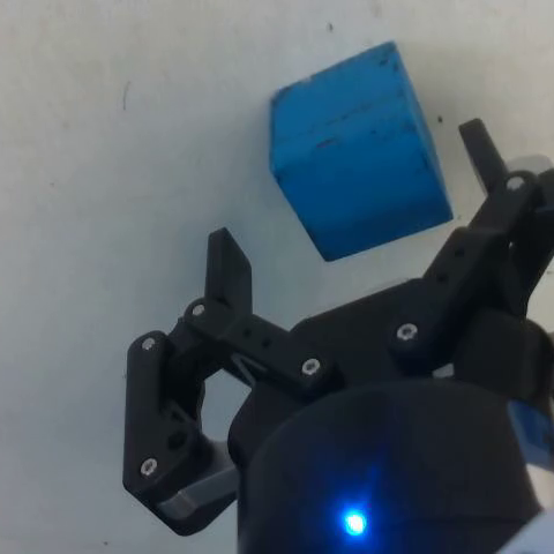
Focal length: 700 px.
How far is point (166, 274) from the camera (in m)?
0.338
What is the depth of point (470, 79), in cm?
26.4
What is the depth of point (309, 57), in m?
0.258
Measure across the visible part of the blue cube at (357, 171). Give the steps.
Real size ≈ 6.7 cm
Edges: (320, 72), (384, 242)
Apparent size = √((384 − 320)² + (242 − 72)²) = 182 px
